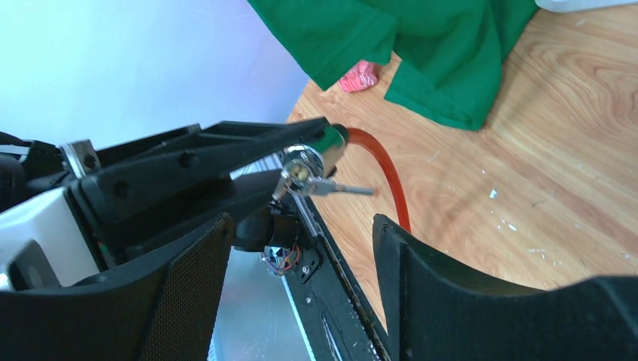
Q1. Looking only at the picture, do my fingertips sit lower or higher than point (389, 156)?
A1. lower

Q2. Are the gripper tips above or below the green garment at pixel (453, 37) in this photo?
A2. below

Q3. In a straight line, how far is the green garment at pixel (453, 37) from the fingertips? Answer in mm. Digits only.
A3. 295

